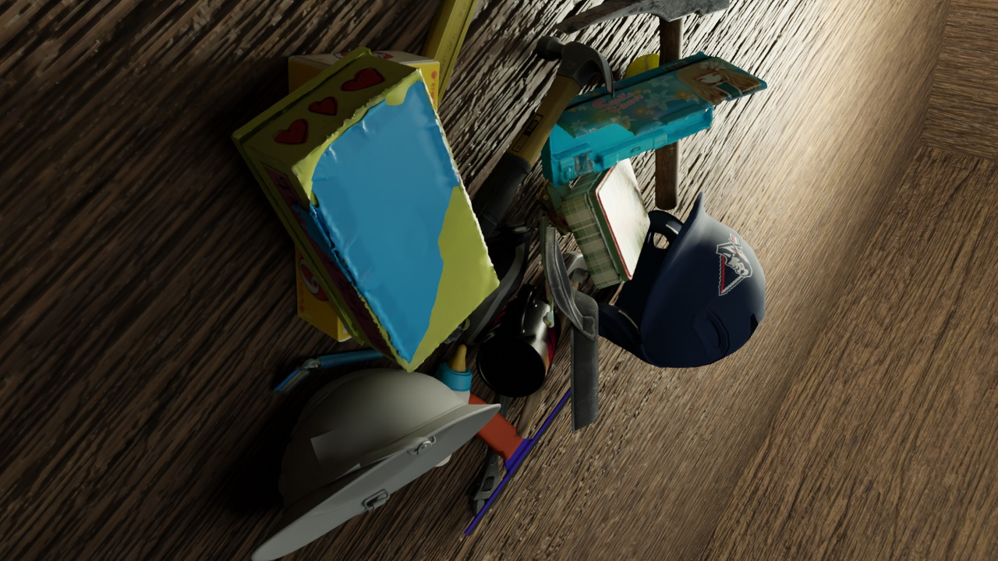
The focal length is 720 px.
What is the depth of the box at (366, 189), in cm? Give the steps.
Opposite edges: (310, 80), (458, 327)
True size ≈ 21.8 cm
Size in the image = √((458 - 310)² + (327 - 80)²) = 288 px
Distance = focal length × true size / size in the image = 720 × 21.8 / 288 = 54.5 cm
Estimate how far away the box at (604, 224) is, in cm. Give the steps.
Opposite edges: (589, 174), (630, 279)
True size ≈ 13.8 cm
Size in the image = √((630 - 589)² + (279 - 174)²) = 113 px
Distance = focal length × true size / size in the image = 720 × 13.8 / 113 = 87.9 cm
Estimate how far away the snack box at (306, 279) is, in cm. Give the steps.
Opposite edges: (331, 53), (342, 342)
True size ≈ 24.8 cm
Size in the image = √((342 - 331)² + (342 - 53)²) = 289 px
Distance = focal length × true size / size in the image = 720 × 24.8 / 289 = 61.8 cm
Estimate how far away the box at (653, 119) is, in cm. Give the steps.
Opposite edges: (542, 170), (766, 83)
True size ≈ 26.6 cm
Size in the image = √((766 - 542)² + (170 - 83)²) = 240 px
Distance = focal length × true size / size in the image = 720 × 26.6 / 240 = 79.8 cm
